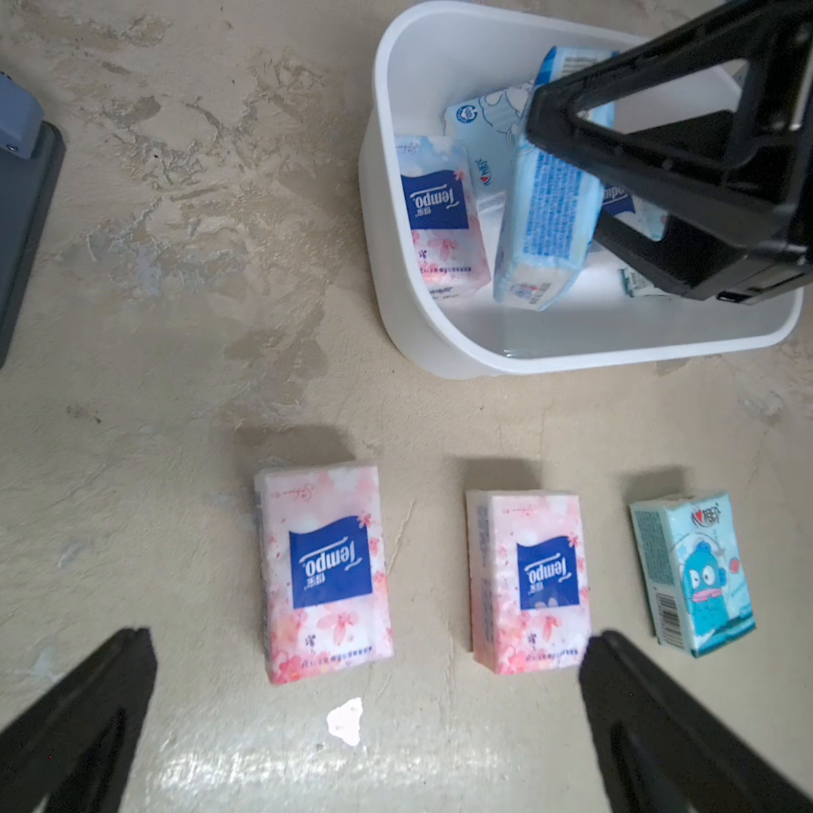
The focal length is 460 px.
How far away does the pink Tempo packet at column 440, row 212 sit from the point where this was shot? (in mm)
224mm
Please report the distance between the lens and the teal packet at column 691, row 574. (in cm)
23.6cm
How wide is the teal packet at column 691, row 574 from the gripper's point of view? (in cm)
5.1cm
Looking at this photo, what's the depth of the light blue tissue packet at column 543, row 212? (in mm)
171mm
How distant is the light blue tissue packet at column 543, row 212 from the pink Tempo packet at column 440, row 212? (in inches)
2.5in
